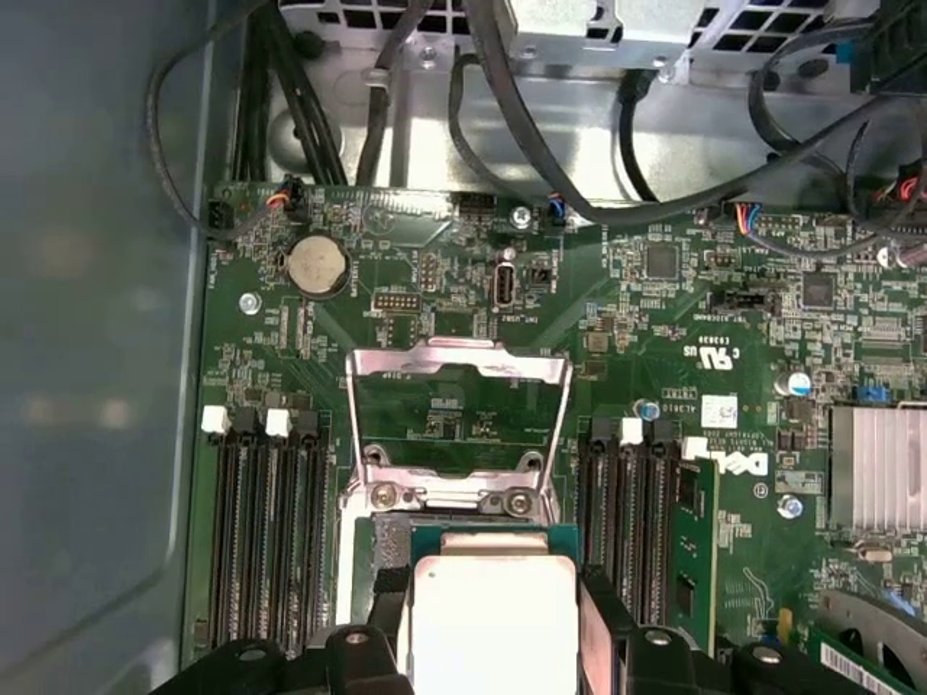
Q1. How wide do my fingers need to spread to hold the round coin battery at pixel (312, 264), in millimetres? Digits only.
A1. 23

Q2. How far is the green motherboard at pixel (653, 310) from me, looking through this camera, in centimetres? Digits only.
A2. 20.6

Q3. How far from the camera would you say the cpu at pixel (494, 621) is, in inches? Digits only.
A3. 5.6

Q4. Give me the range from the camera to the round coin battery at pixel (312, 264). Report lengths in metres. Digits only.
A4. 0.198

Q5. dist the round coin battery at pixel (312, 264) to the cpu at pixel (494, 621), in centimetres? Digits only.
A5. 12.7

